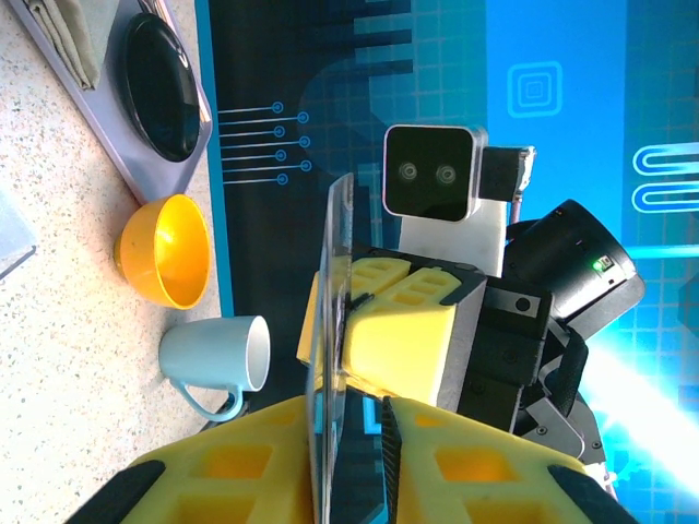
Pushing the yellow cup at (176, 242) from its left side in the image, would it travel toward the edge or the middle of the photo?
the middle
If the items were listed from top to bottom as they appear in the image, would the yellow cup at (176, 242) come after the pale blue mug at (214, 354)?
no
